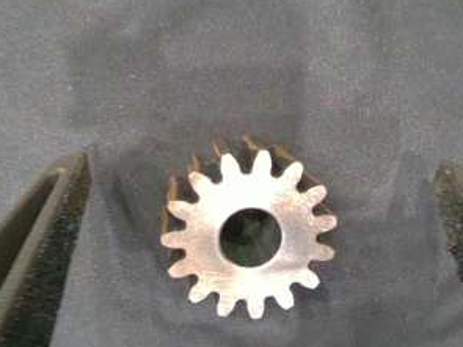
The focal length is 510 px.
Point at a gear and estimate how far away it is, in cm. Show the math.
Location: (245, 245)
Endpoints: (194, 280), (303, 172)
Apparent span = sqrt((303 - 194)**2 + (280 - 172)**2) = 153 px
Real span ~ 3.6 cm
Depth = focal length * real span / apparent span = 510 * 3.6 / 153 = 12.0 cm
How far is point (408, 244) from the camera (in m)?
0.15
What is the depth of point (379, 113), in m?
0.14
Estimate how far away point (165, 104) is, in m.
0.14
